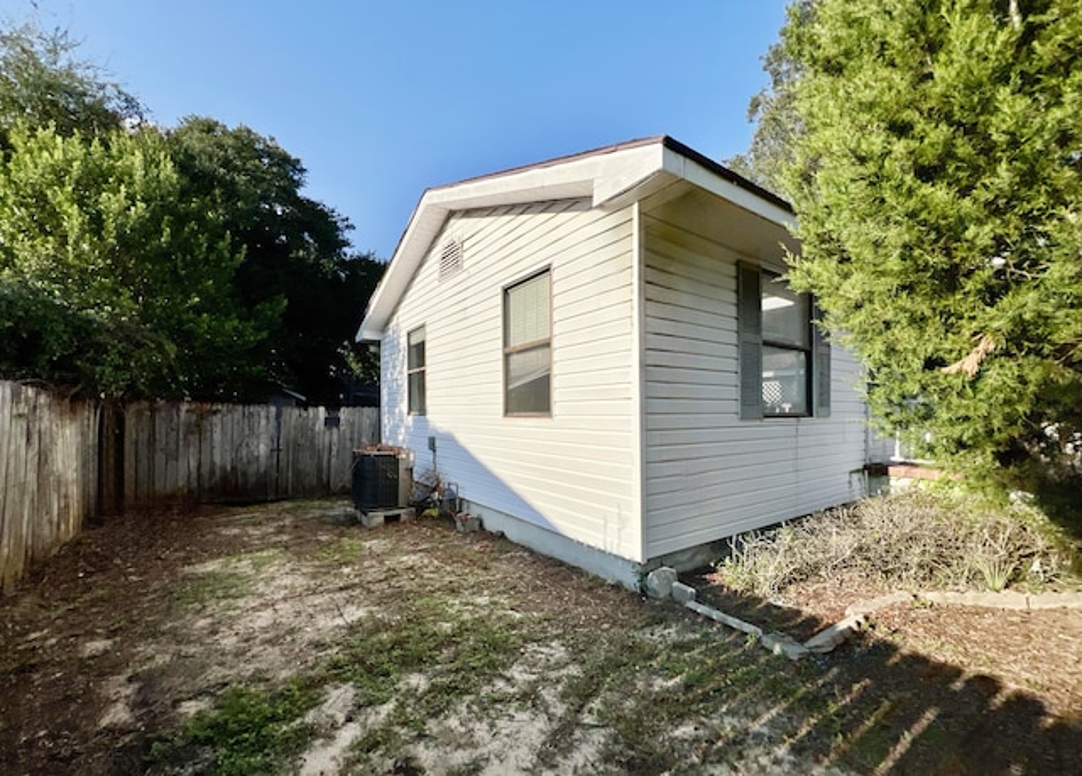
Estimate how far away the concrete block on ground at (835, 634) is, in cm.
284.1
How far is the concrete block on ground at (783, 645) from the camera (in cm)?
276.3
